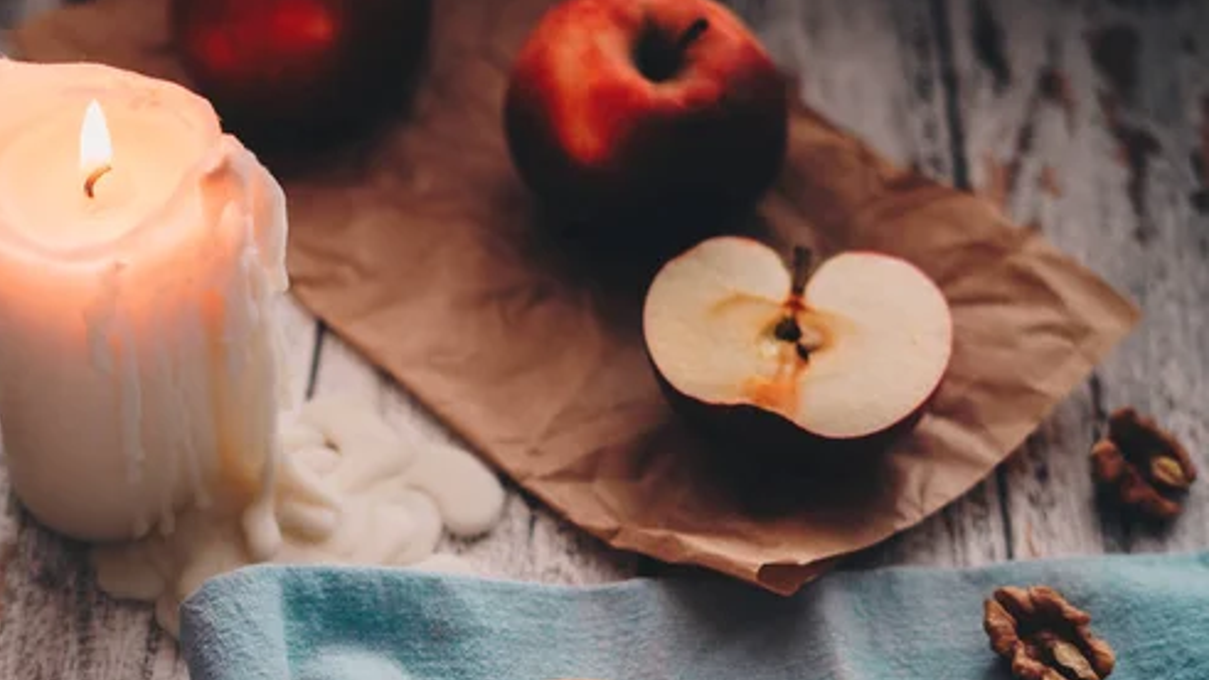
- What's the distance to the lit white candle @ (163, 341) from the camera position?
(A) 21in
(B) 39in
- (A)
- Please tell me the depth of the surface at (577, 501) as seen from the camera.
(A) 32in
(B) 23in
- (B)
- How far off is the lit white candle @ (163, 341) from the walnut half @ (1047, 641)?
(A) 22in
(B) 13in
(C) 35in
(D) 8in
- (D)
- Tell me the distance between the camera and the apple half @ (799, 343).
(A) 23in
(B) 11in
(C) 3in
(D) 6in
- (A)
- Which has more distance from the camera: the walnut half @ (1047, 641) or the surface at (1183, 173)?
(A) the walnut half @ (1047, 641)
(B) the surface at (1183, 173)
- (B)
